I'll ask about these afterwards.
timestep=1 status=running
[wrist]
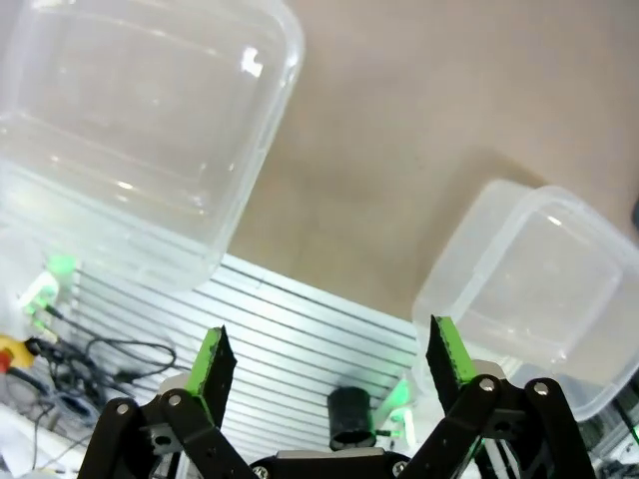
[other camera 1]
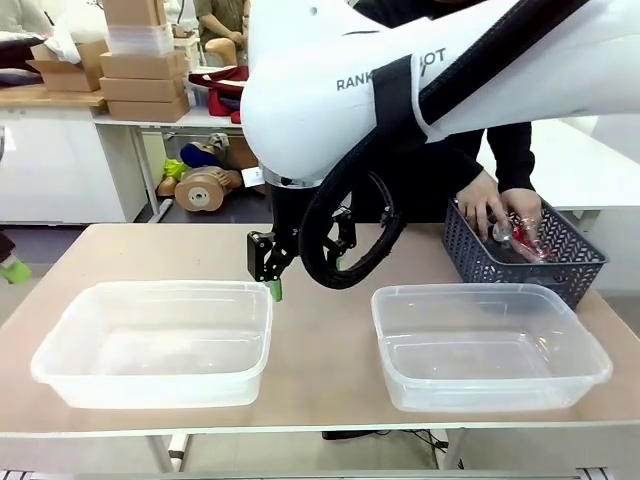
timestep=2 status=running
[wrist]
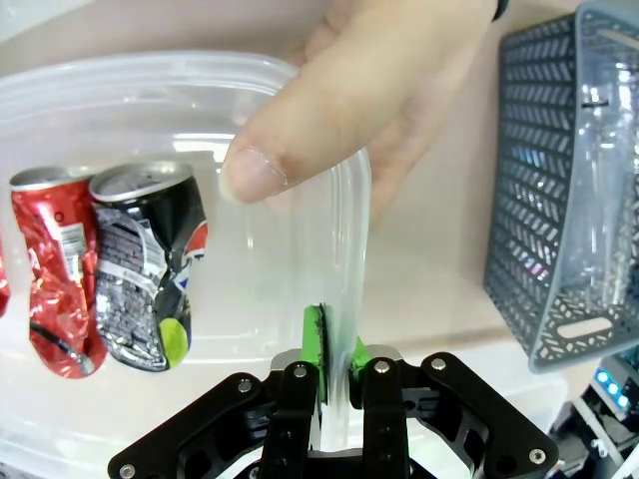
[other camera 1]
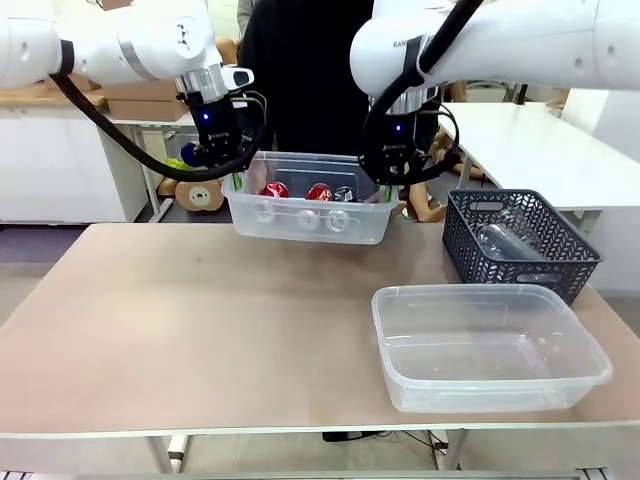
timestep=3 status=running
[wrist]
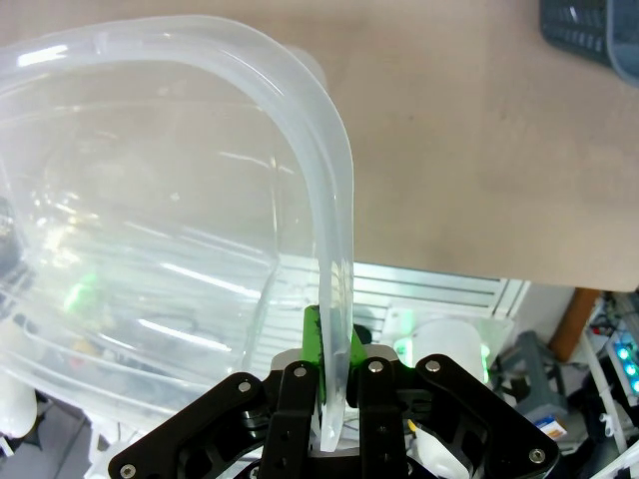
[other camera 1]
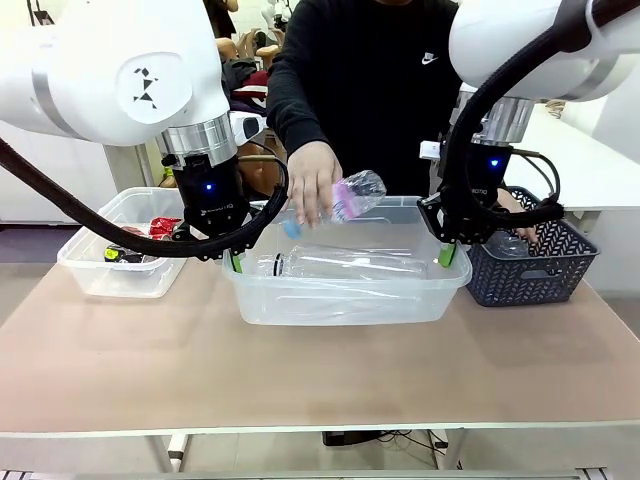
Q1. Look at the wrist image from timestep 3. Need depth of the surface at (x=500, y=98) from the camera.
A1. I'd say 27.5 cm.

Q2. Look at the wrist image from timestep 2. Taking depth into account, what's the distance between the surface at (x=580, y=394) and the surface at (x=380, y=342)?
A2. Best guess: 43.1 cm.

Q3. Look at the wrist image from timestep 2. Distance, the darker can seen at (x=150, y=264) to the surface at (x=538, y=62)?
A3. The distance is about 29.7 cm.

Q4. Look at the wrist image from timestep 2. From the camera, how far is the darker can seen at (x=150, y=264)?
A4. The camera is 15.4 cm from the darker can seen at (x=150, y=264).

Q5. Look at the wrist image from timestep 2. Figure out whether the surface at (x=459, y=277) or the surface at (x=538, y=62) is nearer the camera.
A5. It looks like the surface at (x=538, y=62) is nearer.

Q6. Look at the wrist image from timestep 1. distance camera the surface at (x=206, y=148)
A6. The camera is 29.5 cm from the surface at (x=206, y=148).

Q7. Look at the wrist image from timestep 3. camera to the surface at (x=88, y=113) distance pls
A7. It's roughly 29.9 cm from the lens.

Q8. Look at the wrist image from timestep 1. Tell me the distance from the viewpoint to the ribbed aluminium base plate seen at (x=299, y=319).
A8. Roughly 55.3 cm.

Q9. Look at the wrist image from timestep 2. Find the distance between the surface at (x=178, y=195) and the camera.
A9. That's 15.7 cm.

